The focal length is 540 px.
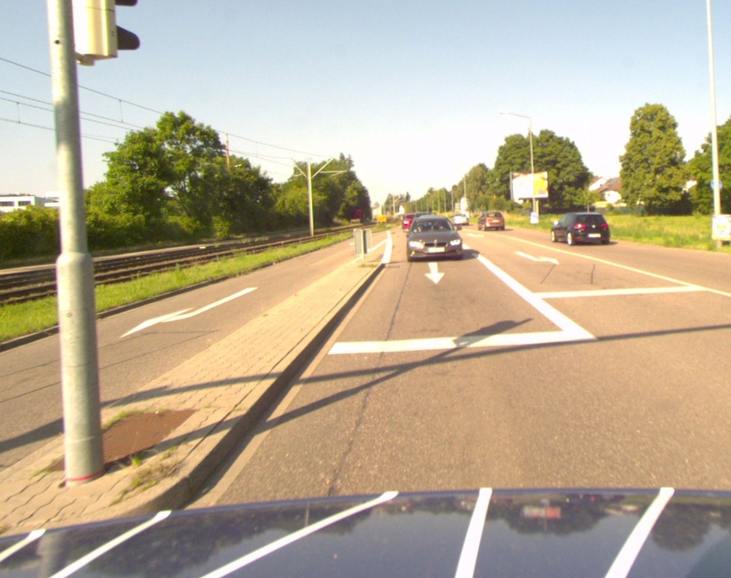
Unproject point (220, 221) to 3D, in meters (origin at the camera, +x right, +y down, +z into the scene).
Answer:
(-14.34, -7.24, 60.40)

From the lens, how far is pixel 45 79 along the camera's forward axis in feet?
10.2

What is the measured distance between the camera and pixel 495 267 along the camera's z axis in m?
14.8

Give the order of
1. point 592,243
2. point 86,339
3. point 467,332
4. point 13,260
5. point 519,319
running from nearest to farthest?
point 467,332 → point 519,319 → point 86,339 → point 592,243 → point 13,260

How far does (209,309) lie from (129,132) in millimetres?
37913

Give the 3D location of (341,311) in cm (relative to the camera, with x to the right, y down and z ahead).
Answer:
(-29, 35, 908)

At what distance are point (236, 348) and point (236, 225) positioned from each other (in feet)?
183

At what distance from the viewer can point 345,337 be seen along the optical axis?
7752 millimetres

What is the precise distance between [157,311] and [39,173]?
30.4 ft

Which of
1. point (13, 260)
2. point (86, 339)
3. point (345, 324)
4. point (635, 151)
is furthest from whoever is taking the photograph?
point (635, 151)

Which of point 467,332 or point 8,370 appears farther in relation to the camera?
point 8,370

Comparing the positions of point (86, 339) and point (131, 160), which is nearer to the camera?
point (86, 339)

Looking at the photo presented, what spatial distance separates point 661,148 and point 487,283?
200 ft

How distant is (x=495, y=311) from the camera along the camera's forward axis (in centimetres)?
882

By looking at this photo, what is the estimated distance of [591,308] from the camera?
8393 millimetres

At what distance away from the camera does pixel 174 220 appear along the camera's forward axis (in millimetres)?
50003

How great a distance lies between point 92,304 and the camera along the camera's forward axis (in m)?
12.9

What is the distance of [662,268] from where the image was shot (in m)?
12.7

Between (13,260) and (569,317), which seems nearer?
(569,317)

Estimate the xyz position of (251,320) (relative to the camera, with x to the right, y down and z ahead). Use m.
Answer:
(-1.74, 0.46, 9.66)

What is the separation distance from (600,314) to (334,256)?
17.3 meters

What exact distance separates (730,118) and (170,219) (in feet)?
182

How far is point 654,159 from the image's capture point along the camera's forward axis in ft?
198
